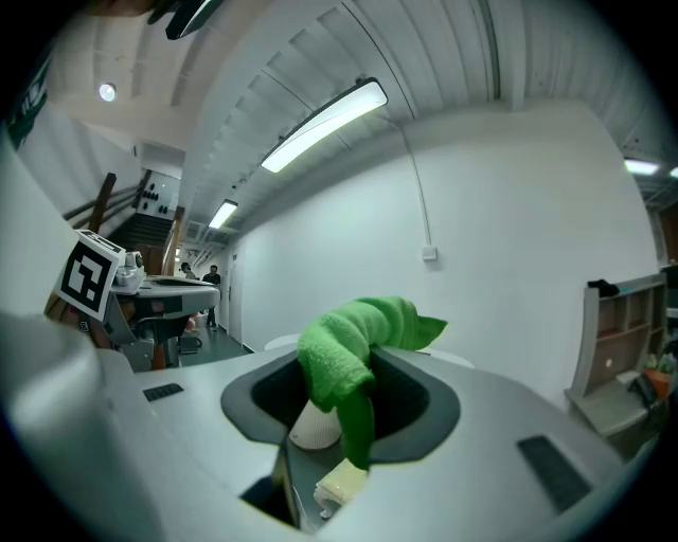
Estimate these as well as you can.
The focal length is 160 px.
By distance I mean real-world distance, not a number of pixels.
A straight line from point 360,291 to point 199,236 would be 417.4 centimetres long.
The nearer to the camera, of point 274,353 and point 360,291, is point 274,353.
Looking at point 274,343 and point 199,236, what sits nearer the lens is point 274,343.
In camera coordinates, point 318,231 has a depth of 156.9 centimetres.
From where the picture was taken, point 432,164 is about 93.6 centimetres away.
